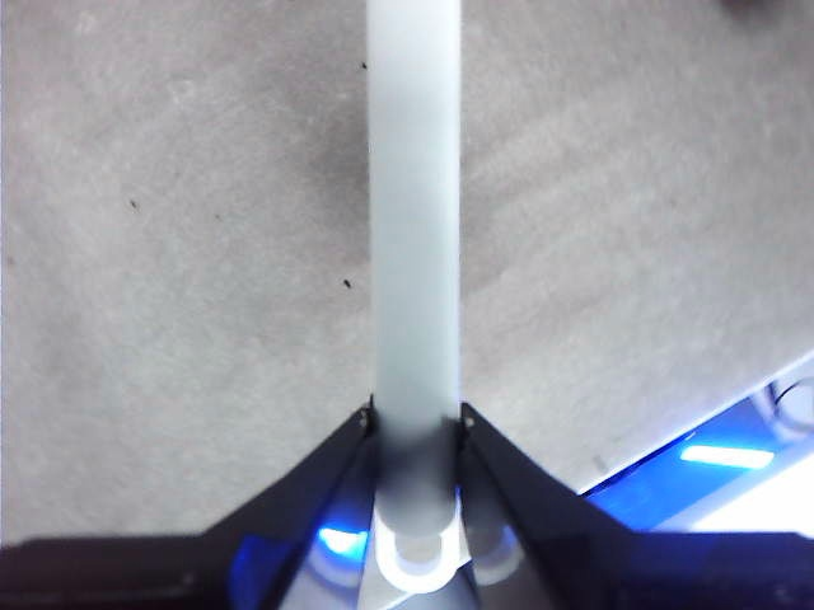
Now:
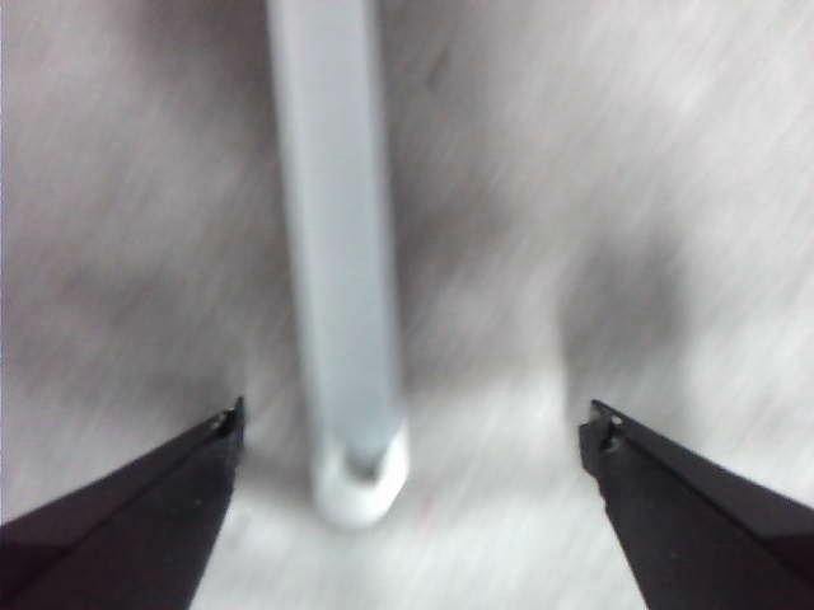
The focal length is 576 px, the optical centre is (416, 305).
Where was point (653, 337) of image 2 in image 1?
[498, 144]
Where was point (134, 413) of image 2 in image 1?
[289, 250]
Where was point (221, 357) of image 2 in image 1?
[315, 217]
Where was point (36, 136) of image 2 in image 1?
[218, 160]
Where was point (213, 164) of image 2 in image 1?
[286, 145]
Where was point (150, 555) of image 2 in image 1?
on the gripper
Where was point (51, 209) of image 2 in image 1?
[233, 184]
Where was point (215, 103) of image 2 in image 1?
[279, 122]
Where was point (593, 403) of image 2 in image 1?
on the gripper
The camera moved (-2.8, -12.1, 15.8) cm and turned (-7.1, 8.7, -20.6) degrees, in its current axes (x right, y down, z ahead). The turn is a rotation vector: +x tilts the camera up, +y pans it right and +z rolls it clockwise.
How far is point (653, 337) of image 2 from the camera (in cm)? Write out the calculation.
In image 1: (498, 144)
Lens distortion: small
With the camera's turn undone = (498, 144) rotated by (7.1, -8.7, 20.6) degrees = (479, 94)
Shift in y = 94 − 337 = -243 px
Pixels from centre = 94 − 305 = -211 px
Depth = (focal length × move down − pixels from centre × move ahead) / shift = (576 × (-12.1) − (-211) × 15.8) / (-243) = (-6969.6 − (-3333.8)) / (-243) = -3635.8 / (-243) = 15.0 cm
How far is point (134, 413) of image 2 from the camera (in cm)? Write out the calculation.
In image 1: (289, 250)
Lens distortion: small
With the camera's turn undone = (289, 250) rotated by (7.1, -8.7, 20.6) degrees = (234, 113)
Shift in y = 113 − 413 = -300 px
Pixels from centre = 113 − 305 = -192 px
Depth = (focal length × move down − pixels from centre × move ahead) / shift = (576 × (-12.1) − (-192) × 15.8) / (-300) = (-6969.6 − (-3033.6)) / (-300) = -3936 / (-300) = 13.1 cm
